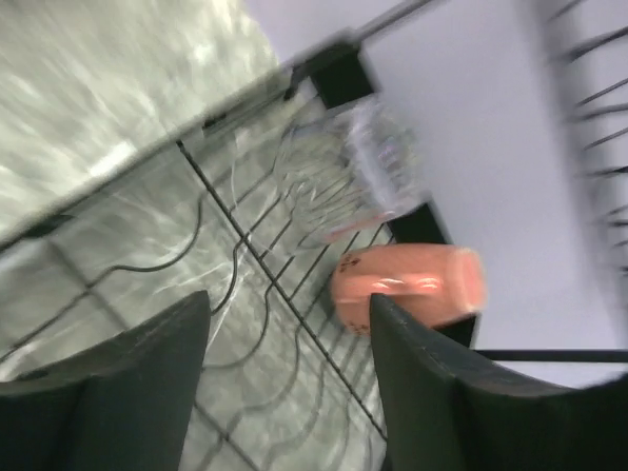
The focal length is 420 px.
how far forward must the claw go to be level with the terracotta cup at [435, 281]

6.9 cm in the pointing direction.

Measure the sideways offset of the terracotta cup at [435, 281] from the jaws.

Looks like 8.8 cm to the right.

